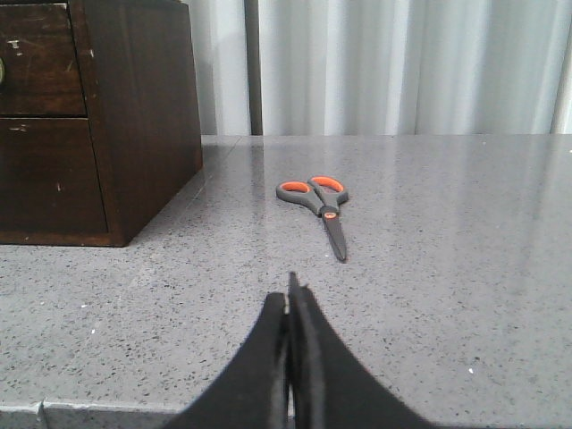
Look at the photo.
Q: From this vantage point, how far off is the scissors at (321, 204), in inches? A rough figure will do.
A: 18 inches
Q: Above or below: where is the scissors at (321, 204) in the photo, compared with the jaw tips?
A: above
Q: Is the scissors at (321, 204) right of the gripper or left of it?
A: right
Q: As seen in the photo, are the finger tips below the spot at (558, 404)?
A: no
